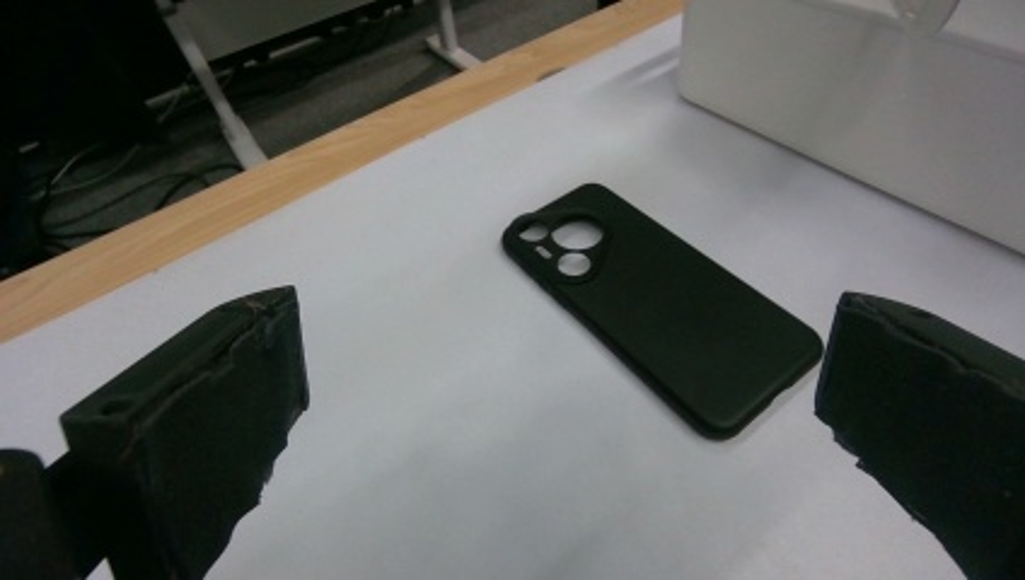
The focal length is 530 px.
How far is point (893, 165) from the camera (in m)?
0.292
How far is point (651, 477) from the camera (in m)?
0.215
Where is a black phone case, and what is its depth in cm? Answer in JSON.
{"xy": [714, 344], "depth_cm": 24.3}
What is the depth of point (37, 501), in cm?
4.8
